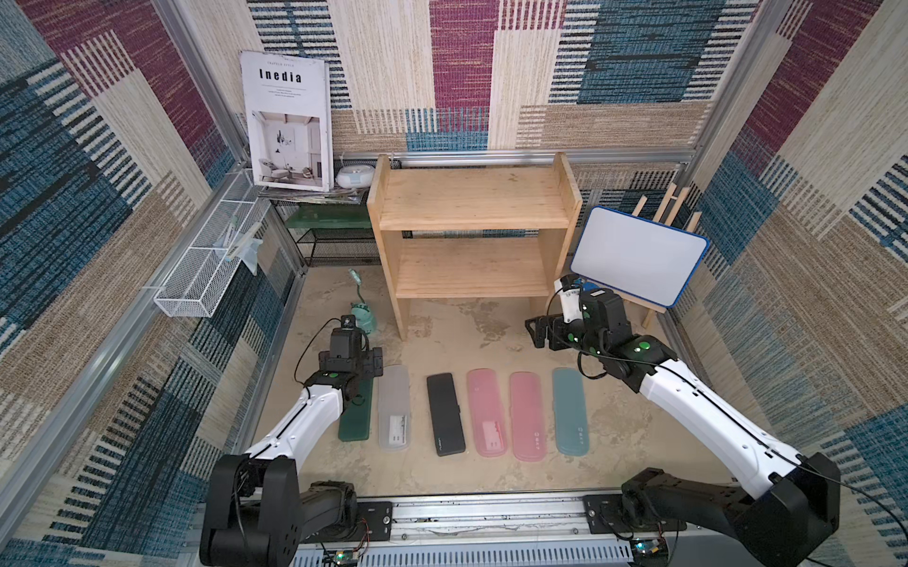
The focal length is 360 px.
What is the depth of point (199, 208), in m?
0.798
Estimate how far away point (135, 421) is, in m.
0.633
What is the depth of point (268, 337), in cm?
107.8
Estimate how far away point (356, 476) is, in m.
0.814
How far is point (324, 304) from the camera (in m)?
1.133
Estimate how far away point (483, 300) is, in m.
1.132
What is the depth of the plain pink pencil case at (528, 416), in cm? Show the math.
Edges: (525, 369), (531, 462)
Actual size ≈ 23.0 cm
Apparent size = √((531 - 525)² + (462 - 369)²) = 93 px
Depth = focal length × actual size / apparent size = 360 × 23.0 / 93 = 89.0 cm
